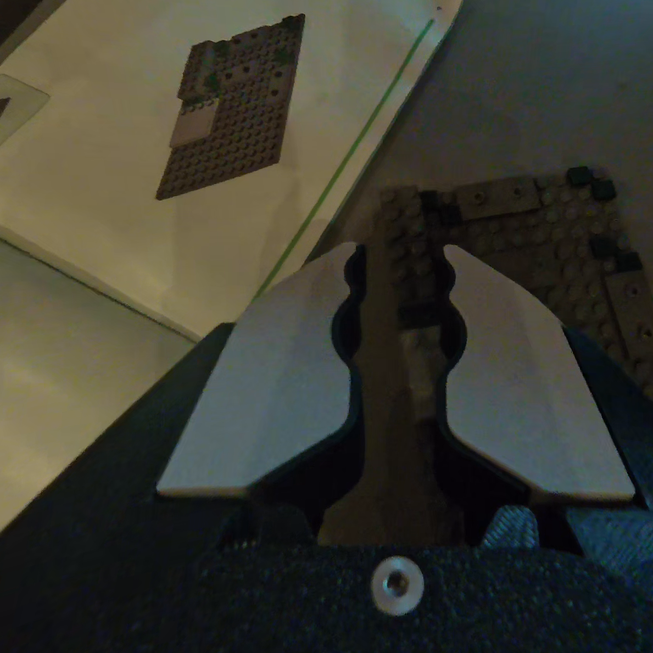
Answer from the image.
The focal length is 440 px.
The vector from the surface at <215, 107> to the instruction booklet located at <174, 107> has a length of 1.8 cm.
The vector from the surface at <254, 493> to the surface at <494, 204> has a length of 14.6 cm.
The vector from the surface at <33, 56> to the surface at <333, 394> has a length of 24.6 cm.
